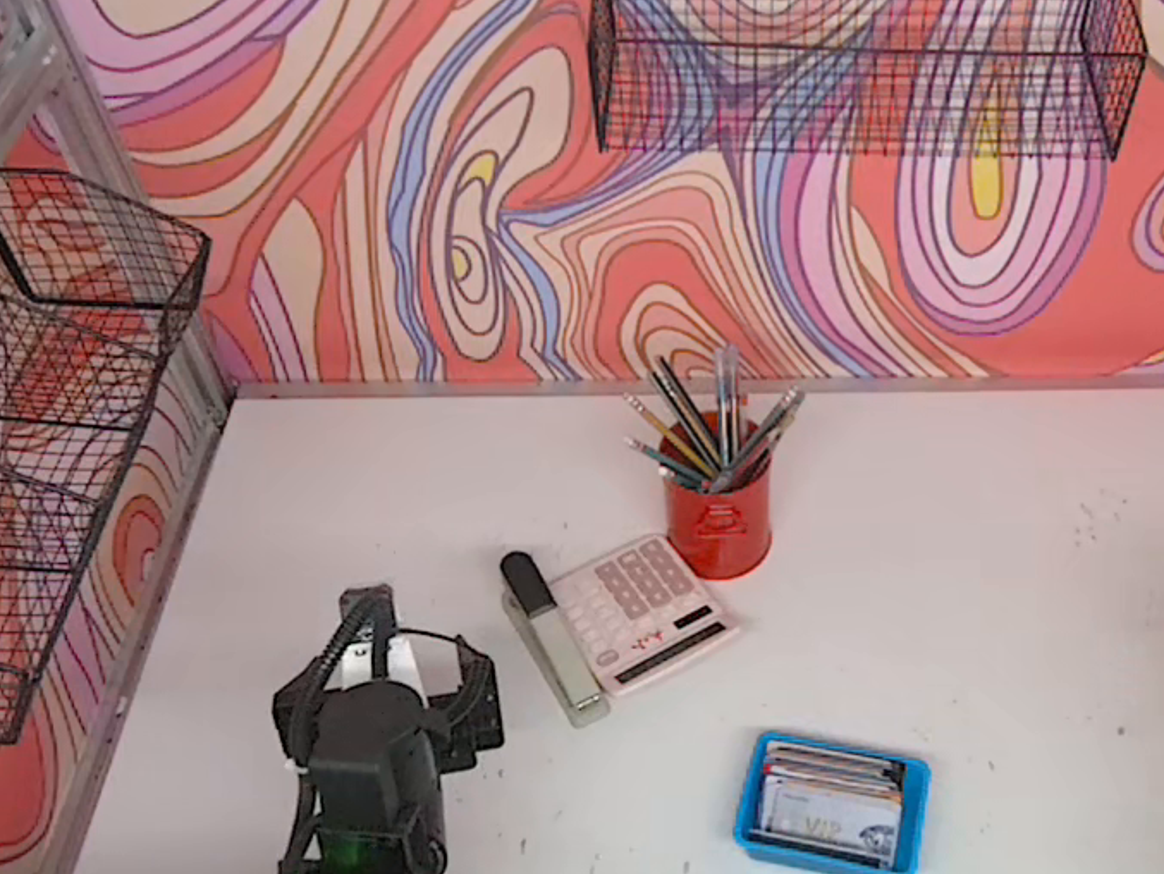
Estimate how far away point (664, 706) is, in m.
1.010
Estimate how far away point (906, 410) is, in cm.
128.2
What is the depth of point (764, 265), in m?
1.189
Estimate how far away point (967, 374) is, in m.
1.289
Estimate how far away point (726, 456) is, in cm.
106.7
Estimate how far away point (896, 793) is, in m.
0.919
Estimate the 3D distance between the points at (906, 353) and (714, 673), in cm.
43.0
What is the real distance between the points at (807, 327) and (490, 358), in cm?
31.6
